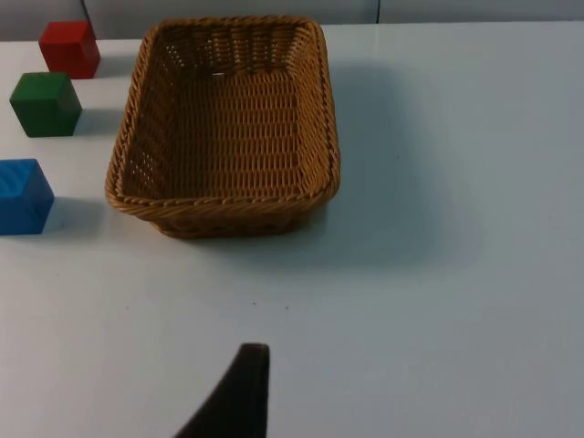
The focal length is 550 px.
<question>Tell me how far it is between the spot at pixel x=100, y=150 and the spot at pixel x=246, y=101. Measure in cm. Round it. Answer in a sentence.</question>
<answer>The actual distance between the spot at pixel x=100, y=150 and the spot at pixel x=246, y=101 is close to 17 cm.</answer>
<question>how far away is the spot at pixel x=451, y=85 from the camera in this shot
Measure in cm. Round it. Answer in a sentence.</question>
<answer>Looking through the camera, the spot at pixel x=451, y=85 is about 66 cm away.</answer>
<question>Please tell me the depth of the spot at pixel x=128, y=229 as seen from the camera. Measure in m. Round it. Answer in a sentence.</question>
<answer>The spot at pixel x=128, y=229 sits 0.52 m from the camera.</answer>
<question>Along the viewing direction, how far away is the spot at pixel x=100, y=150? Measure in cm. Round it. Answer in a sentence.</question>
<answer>The spot at pixel x=100, y=150 appears at a camera distance of 60 cm.</answer>
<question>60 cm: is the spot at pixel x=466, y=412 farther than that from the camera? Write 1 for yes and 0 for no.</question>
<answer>0</answer>
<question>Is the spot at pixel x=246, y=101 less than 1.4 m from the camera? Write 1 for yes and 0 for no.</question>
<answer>1</answer>
